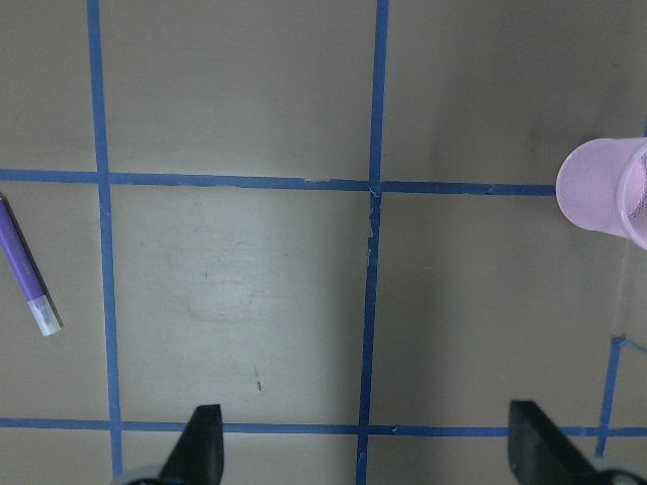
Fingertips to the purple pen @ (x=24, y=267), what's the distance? 15.1 inches
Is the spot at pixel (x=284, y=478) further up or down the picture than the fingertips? down
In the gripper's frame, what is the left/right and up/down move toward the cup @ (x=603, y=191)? right by 7.6 inches; up by 3.0 inches
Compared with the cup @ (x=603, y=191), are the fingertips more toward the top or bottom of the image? bottom
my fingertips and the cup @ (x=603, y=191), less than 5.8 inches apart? no
